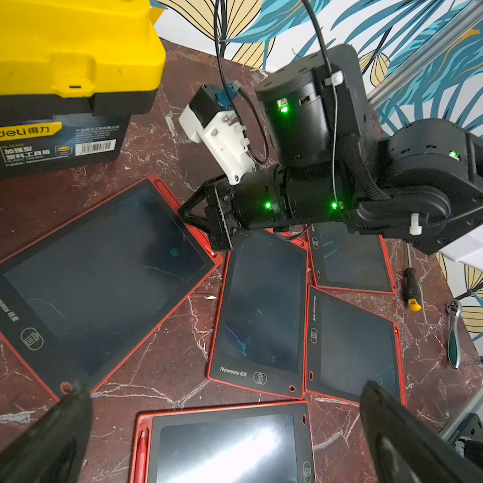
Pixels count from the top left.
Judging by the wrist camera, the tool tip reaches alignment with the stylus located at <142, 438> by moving down.
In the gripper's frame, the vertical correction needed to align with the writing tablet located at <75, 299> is 83 mm down.
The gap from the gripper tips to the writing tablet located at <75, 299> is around 230 mm.
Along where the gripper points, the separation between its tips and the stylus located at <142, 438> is 89 mm.
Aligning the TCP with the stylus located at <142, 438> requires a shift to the left.
